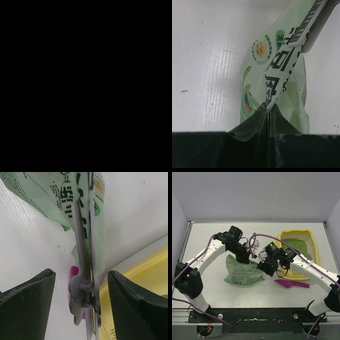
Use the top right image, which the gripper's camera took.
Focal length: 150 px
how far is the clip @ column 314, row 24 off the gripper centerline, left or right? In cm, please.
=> right 3.9 cm
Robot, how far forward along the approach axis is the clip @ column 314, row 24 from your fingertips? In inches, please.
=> roughly 1.9 in
